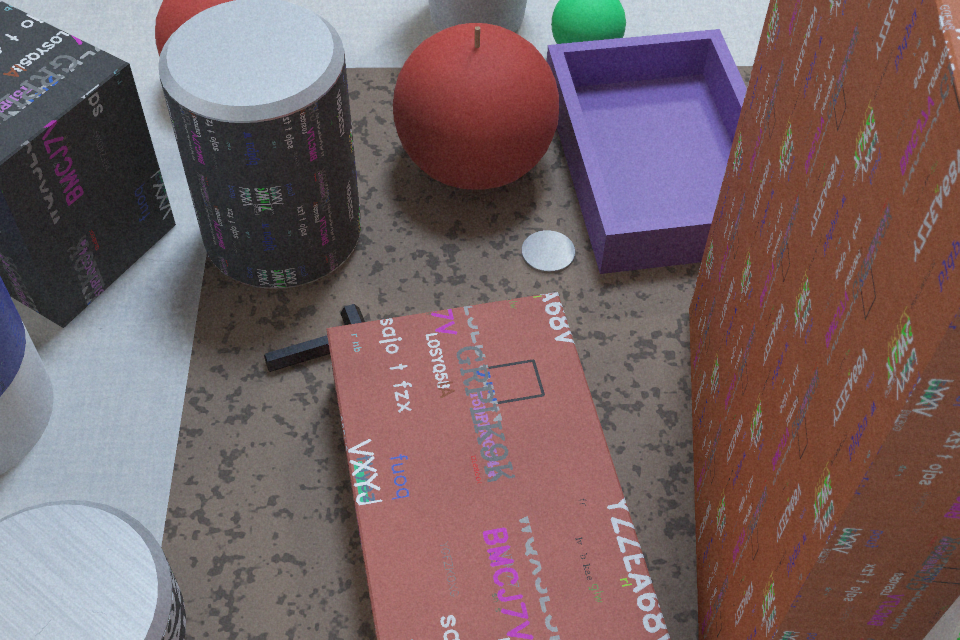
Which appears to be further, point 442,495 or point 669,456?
point 669,456

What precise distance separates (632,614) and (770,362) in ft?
0.352

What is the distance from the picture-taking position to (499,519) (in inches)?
16.25

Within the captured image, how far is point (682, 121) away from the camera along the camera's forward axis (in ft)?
1.945

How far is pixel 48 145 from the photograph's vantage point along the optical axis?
450mm

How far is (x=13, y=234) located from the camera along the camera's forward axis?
1.522 feet

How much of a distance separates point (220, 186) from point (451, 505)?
165 millimetres

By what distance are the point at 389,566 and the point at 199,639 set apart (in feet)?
0.269

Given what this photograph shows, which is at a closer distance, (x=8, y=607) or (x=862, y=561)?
(x=862, y=561)

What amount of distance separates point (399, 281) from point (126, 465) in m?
0.145

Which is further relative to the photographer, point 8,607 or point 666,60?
point 666,60

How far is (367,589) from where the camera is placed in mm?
437

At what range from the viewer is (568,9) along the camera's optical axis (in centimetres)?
59.7

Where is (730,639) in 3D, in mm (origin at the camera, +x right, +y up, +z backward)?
(80, -102, -367)

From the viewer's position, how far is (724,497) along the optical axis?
397 mm

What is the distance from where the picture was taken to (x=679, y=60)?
605 mm

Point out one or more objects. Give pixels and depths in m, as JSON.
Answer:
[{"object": "coin", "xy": [548, 251], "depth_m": 0.539}, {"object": "tray", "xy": [647, 141], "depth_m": 0.583}]

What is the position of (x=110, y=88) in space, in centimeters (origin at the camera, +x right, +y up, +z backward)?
(-15.0, 9.4, -46.6)
